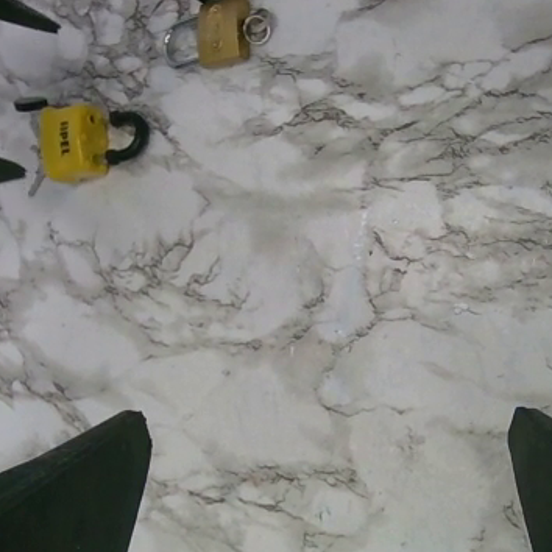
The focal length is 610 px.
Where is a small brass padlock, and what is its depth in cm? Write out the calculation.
Location: (230, 24)
Edge pixels: (208, 1), (227, 66)
Size in pixels = √((227 - 208)² + (66 - 1)²) = 68 px
True size ≈ 4.0 cm
Depth = focal length · true size / size in pixels = 610 · 4.0 / 68 = 35.9 cm
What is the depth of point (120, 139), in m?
0.416
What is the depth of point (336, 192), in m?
0.335
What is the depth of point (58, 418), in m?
0.458
